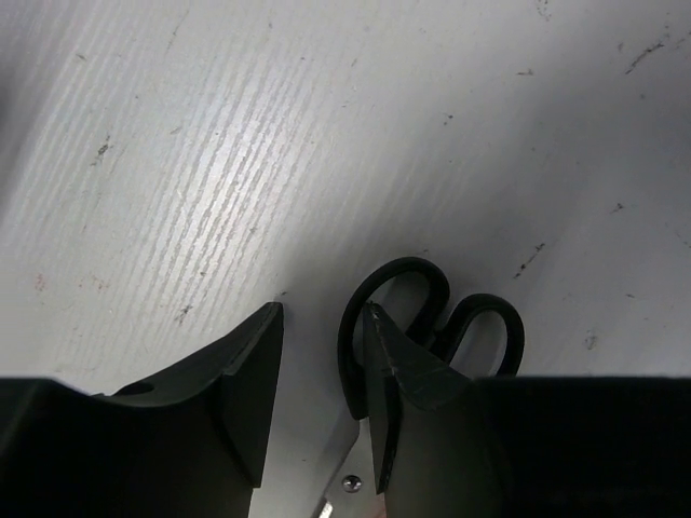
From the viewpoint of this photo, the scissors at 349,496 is 162 millimeters away.
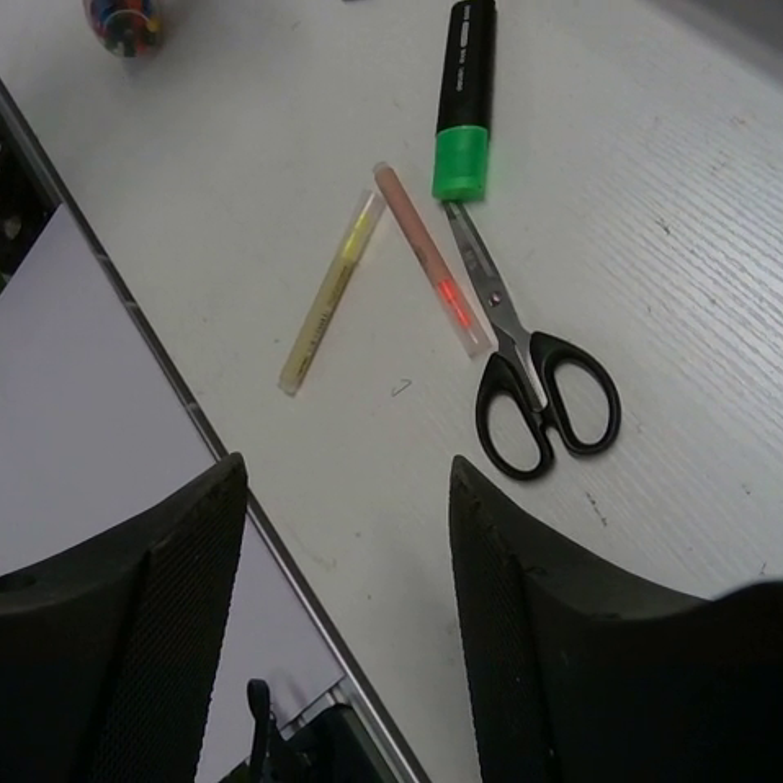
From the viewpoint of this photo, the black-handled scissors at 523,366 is 295 millimeters away.
